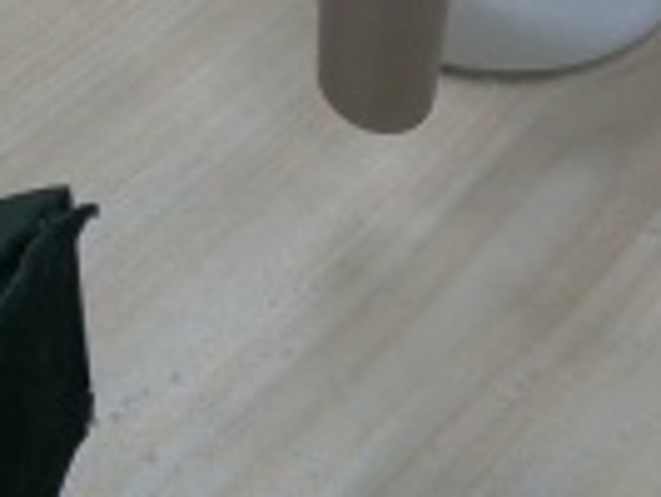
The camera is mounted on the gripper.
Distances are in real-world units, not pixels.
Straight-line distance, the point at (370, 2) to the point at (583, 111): 6.7 centimeters.
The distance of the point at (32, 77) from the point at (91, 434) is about 7.1 centimeters.
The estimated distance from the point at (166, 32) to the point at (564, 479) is 10.7 centimeters.
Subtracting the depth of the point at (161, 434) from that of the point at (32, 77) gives 3.7 centimeters.
